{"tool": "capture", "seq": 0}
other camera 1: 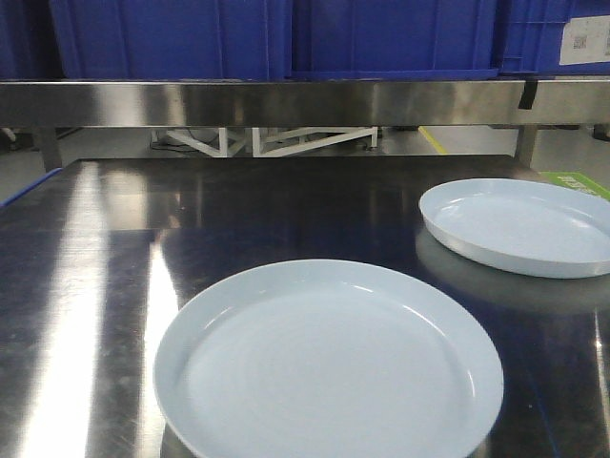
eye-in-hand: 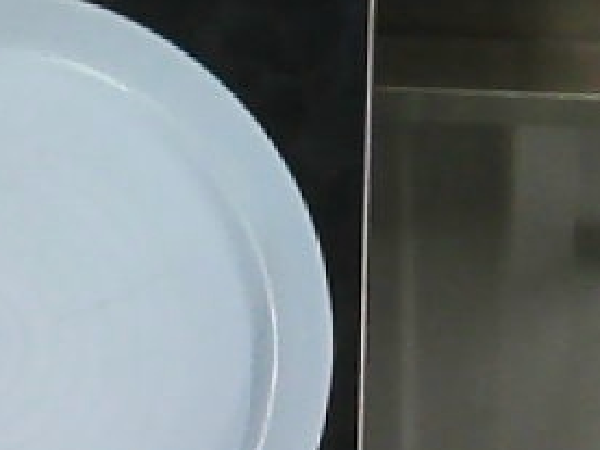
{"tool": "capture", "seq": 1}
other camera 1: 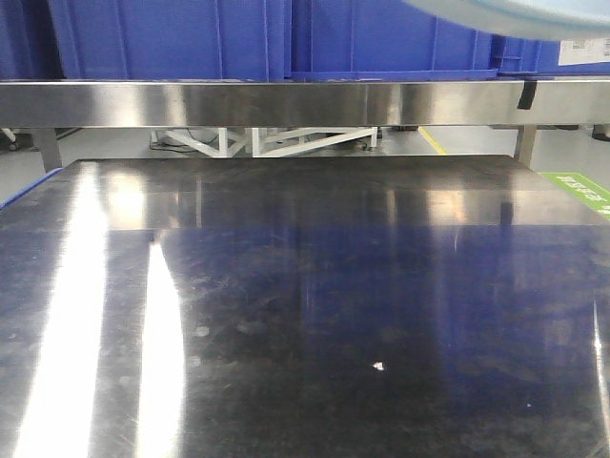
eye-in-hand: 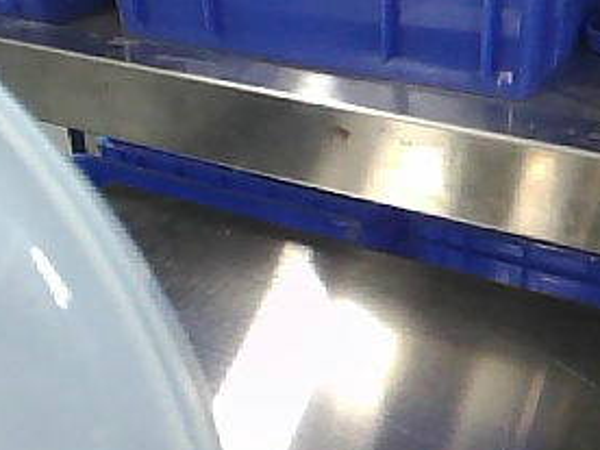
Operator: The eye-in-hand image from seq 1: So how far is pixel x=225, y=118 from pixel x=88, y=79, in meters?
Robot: 0.131m
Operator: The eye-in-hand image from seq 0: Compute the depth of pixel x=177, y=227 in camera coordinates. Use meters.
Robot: 0.271m
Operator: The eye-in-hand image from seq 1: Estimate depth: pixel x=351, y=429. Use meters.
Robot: 0.556m
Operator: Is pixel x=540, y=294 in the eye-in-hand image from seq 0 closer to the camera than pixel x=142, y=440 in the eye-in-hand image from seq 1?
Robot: no
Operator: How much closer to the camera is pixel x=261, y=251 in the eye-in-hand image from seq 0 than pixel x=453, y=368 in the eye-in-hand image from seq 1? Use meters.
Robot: 0.327m
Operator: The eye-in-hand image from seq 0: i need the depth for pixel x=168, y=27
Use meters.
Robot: 0.288m
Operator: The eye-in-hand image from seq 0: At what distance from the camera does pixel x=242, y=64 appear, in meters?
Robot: 0.286m
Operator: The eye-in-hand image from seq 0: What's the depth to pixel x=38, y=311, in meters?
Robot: 0.265m
